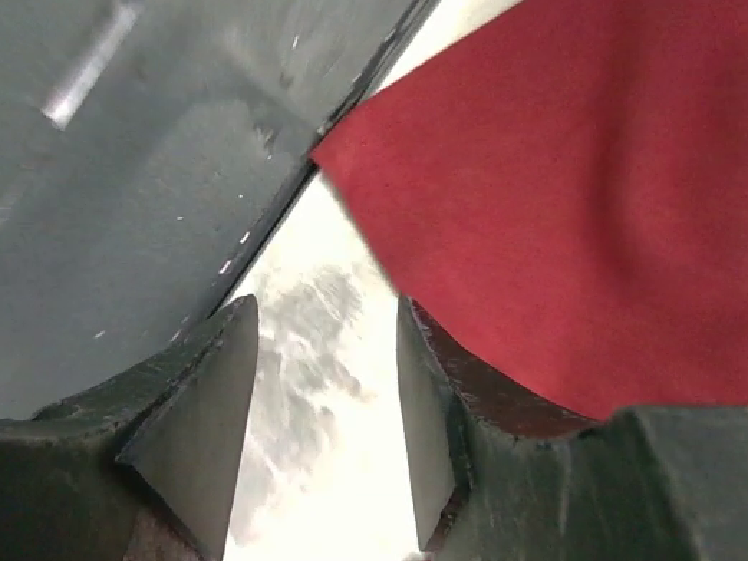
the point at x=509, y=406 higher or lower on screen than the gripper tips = lower
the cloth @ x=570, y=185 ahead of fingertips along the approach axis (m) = 0.045
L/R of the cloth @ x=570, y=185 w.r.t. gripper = right
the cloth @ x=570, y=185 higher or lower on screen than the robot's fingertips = higher
